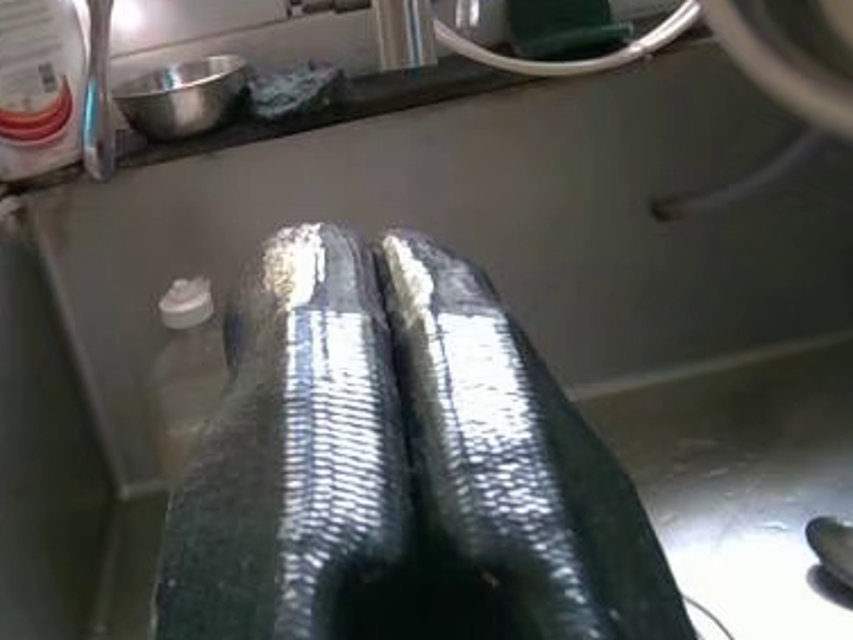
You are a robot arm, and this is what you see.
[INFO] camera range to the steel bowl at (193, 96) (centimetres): 53.0
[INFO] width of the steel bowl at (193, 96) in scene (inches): 2.9
